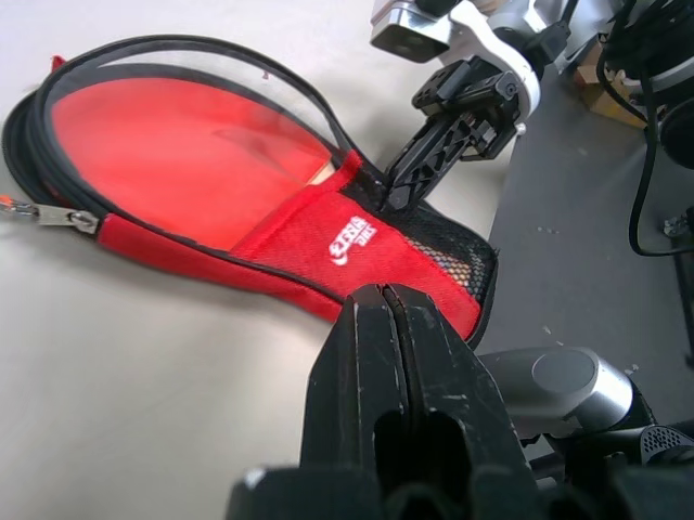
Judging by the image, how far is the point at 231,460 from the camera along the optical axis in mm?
160

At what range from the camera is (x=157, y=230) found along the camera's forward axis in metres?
0.185

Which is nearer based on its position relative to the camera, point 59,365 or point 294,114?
point 59,365

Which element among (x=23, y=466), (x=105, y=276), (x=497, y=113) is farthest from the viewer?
(x=497, y=113)

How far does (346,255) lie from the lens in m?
0.223

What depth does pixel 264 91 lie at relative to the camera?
289 millimetres

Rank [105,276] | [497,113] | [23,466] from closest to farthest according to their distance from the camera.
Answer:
[23,466] → [105,276] → [497,113]

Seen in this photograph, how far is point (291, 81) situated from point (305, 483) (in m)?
0.299

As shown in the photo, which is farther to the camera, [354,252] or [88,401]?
[354,252]

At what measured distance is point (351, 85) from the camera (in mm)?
363

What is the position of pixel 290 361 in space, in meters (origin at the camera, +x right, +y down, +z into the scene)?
(-0.025, 0.044, 0.190)

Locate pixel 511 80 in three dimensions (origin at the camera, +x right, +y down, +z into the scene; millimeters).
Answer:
(91, -101, 236)

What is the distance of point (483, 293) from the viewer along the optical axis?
0.250 metres

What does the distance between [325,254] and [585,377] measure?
0.227m

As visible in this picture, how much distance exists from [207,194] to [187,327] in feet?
0.244

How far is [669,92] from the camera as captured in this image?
0.924 feet

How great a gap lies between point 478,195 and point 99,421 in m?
0.272

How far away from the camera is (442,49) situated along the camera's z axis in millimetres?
247

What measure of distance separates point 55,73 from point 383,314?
231 millimetres

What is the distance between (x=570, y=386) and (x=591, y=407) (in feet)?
0.088

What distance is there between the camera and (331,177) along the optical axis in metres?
0.262

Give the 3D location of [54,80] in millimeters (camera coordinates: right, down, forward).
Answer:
(-146, -91, 210)

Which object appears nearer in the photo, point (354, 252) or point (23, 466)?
point (23, 466)
